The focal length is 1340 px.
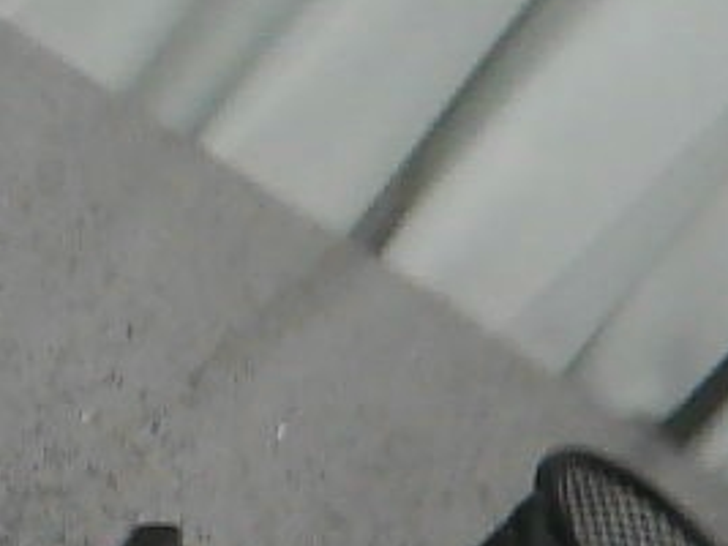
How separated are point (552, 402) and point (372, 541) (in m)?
0.24

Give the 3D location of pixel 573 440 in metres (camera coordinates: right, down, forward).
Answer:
(0.102, 0.081, 0.657)

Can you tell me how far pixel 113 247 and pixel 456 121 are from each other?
0.24 metres

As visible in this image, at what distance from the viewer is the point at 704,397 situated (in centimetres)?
79.5

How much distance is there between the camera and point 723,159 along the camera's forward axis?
66.7 cm

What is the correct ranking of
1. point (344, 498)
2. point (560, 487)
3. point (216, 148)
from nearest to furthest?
point (560, 487)
point (344, 498)
point (216, 148)

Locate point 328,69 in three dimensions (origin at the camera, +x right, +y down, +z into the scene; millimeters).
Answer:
(-16, -93, 612)

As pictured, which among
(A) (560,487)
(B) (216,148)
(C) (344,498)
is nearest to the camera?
(A) (560,487)

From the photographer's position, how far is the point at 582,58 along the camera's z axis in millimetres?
640

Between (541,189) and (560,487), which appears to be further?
(541,189)

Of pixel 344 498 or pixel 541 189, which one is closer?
pixel 344 498

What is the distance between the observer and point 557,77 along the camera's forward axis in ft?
2.12

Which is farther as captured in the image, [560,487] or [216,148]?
[216,148]

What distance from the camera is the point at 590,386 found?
2.595 feet

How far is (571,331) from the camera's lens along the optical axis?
0.72m

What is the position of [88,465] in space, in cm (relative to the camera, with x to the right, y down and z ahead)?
(-7.8, 5.5, 38.3)

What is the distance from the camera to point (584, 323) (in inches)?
28.30

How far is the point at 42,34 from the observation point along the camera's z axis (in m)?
0.59

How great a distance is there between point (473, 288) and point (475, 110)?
9.2cm

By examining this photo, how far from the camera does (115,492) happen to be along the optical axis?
38.2 cm

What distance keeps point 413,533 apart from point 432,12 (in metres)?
0.24

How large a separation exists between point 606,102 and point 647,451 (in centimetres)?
19.2

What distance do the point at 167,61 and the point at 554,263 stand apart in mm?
221
